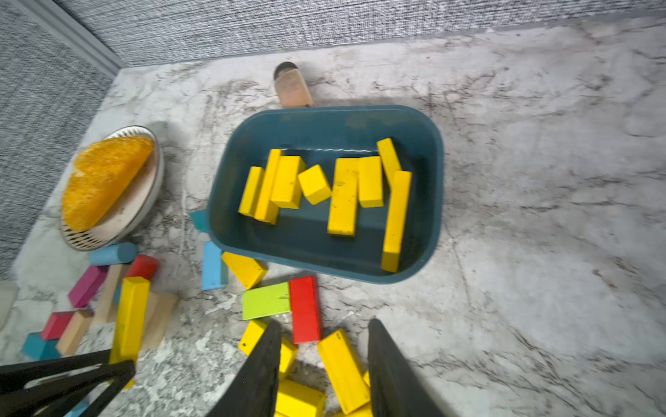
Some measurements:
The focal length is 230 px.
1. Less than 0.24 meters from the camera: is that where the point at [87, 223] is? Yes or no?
no
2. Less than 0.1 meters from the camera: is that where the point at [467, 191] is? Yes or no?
no
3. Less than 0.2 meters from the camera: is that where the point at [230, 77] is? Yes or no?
no
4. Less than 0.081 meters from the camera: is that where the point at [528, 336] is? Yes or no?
no
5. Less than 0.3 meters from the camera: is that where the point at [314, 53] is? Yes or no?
no
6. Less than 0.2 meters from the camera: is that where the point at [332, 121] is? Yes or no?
no
